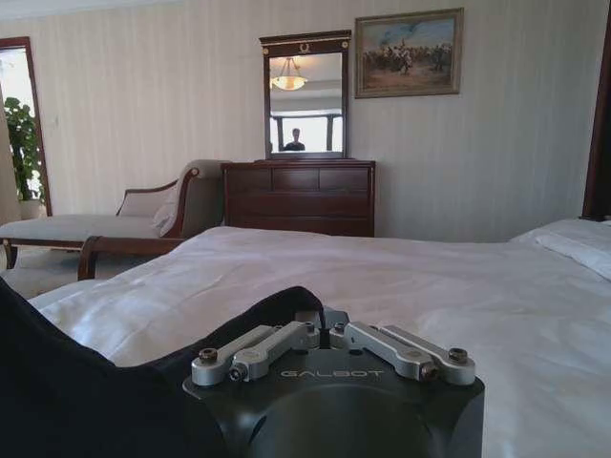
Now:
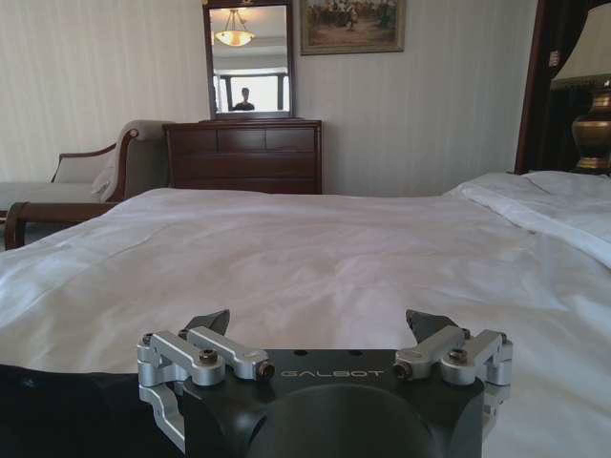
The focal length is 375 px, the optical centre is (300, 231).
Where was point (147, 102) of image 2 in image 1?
[207, 143]
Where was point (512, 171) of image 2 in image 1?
[581, 216]
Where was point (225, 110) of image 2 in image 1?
[277, 149]
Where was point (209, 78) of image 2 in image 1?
[266, 120]
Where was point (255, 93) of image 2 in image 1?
[305, 134]
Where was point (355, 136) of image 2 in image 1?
[408, 177]
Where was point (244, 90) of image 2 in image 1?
[295, 130]
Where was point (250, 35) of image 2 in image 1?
[304, 80]
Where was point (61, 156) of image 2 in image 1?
[127, 191]
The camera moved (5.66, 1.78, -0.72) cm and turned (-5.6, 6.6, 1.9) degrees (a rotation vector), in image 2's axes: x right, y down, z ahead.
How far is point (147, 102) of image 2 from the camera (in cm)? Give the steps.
Match in image 1: (207, 143)
Lens distortion: small
Without the rotation = (207, 143) rotated by (5.6, -6.6, -1.9) degrees = (152, 103)
Shift in x = 152 - 147 = 5 px, too small to triangulate
Depth ~ 314.6 cm
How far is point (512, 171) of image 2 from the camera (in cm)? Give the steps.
Match in image 1: (581, 216)
Lens distortion: small
Without the rotation = (581, 216) rotated by (5.6, -6.6, -1.9) degrees = (520, 173)
Shift in x = 520 - 512 = 8 px, too small to triangulate
Depth ~ 302.0 cm
